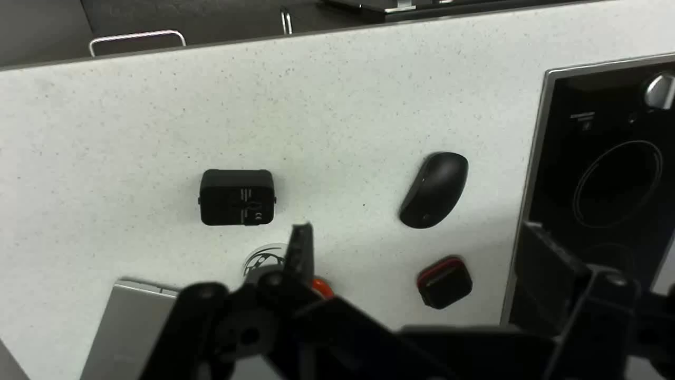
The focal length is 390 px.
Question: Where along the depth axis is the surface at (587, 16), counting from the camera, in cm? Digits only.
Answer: 43.6

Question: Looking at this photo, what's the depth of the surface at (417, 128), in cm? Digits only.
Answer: 45.6

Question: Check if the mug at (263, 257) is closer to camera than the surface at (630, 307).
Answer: No.

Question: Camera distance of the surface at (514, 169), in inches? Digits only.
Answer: 20.3

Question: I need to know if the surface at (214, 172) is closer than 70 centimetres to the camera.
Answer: Yes.

